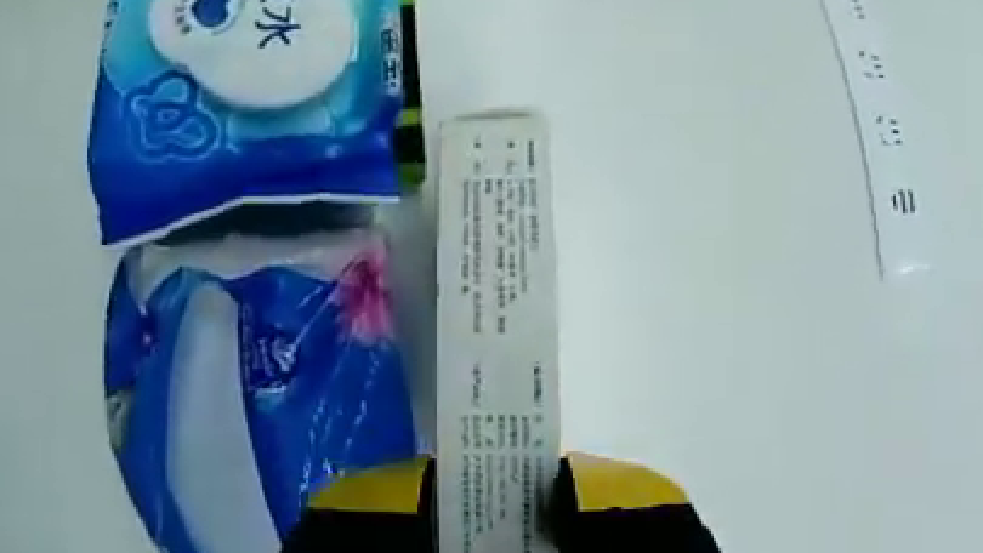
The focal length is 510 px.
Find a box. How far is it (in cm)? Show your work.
Pixel: (498, 331)
Opposite edges: (438, 354), (557, 354)
Apparent span = 557 - 438 = 119 px
Physical span ~ 2.7 cm
Distance from the camera = focal length * physical span / apparent span = 510 * 2.7 / 119 = 11.6 cm
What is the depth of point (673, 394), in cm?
19.0
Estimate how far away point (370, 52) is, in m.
0.149
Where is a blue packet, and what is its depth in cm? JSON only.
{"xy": [248, 81], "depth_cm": 13.8}
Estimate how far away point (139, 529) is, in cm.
14.8
